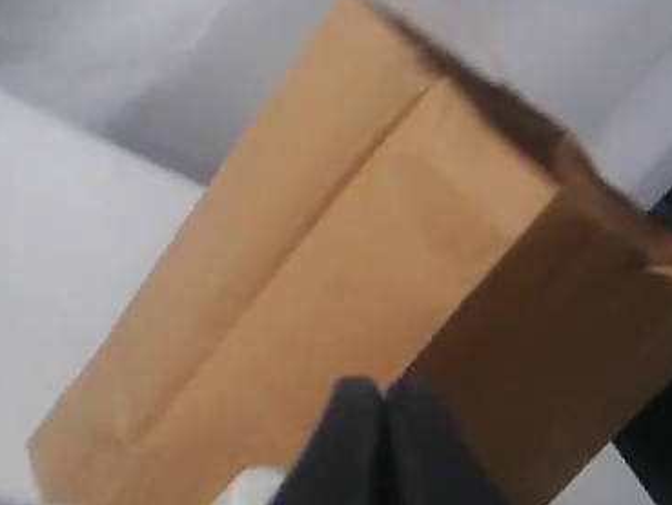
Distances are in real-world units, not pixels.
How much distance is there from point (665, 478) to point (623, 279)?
2.592 metres

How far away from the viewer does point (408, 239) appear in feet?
1.075

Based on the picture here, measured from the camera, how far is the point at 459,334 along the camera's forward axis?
324 mm

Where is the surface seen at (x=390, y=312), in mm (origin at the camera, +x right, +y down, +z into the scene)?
(20, 22, 330)

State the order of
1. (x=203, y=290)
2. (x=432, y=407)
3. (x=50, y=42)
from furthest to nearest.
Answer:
(x=50, y=42), (x=203, y=290), (x=432, y=407)

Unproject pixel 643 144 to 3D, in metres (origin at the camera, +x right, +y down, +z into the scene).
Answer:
(0.335, -0.117, 0.963)

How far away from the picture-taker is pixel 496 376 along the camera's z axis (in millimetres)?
348

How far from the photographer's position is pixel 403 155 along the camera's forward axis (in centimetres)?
33.7

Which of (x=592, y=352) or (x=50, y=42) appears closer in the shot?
(x=592, y=352)

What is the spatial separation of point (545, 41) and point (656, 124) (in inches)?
6.86

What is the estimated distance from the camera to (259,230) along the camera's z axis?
0.377m

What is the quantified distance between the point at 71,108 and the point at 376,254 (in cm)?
56.3

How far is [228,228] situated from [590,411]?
179mm

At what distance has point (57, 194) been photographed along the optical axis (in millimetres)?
677

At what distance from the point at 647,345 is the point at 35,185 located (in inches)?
18.24

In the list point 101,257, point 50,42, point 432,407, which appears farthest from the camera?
point 50,42

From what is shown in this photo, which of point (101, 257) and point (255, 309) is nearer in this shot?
point (255, 309)

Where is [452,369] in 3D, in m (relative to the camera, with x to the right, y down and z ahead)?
(0.043, 0.043, 0.333)

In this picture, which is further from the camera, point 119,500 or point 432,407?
point 119,500

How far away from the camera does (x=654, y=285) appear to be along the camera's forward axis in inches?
14.09

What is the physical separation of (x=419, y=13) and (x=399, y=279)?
1.837 ft

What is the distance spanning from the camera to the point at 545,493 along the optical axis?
433mm

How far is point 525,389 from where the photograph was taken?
36.3 centimetres
